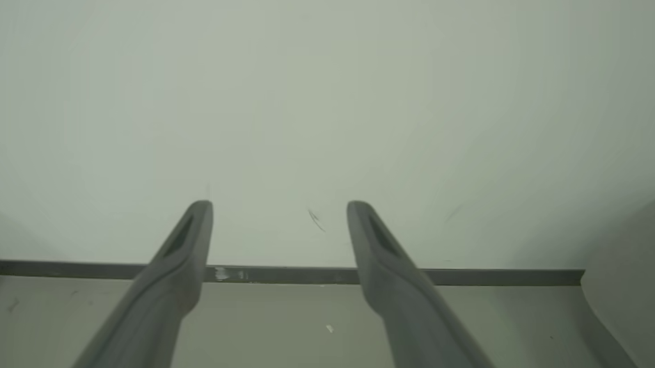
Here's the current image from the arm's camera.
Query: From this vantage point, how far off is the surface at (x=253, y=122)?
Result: 52.5cm
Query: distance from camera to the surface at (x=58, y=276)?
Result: 64.8cm
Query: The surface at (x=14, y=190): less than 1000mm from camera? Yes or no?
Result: Yes
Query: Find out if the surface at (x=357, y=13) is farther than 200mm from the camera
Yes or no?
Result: Yes
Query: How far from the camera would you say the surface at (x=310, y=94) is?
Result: 50.3cm
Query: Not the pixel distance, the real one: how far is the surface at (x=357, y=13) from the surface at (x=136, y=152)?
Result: 41.3cm
